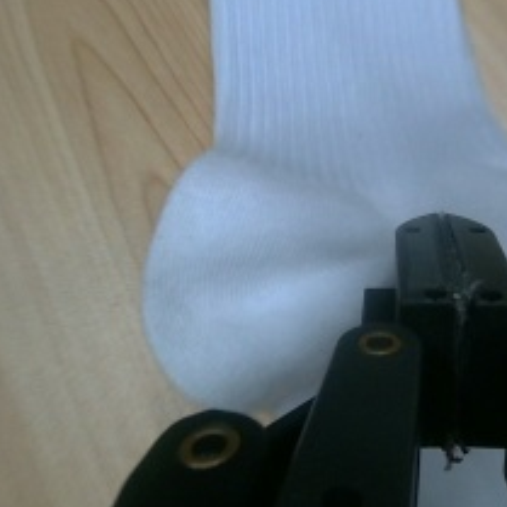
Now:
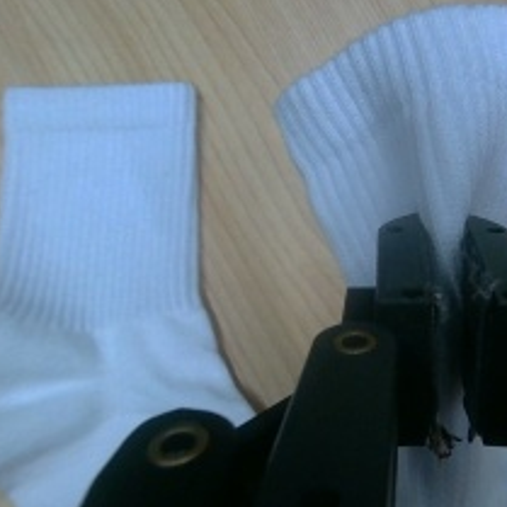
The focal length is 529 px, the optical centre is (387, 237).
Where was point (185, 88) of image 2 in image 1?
out of view
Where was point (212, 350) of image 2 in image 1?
hidden
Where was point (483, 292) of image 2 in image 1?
on the gripper
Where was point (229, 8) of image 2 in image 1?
out of view
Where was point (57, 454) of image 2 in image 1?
hidden
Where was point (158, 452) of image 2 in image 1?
on the gripper
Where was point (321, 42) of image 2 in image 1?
out of view
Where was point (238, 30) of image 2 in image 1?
out of view
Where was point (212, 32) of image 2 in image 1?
out of view
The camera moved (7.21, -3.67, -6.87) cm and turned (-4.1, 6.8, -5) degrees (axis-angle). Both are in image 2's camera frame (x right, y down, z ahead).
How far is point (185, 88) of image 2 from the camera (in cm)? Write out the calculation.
Match in image 1: out of view, so can't triangulate
Depth ~ 21.7 cm
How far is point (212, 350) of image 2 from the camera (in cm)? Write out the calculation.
Match in image 1: hidden, so can't triangulate
Depth ~ 19.5 cm
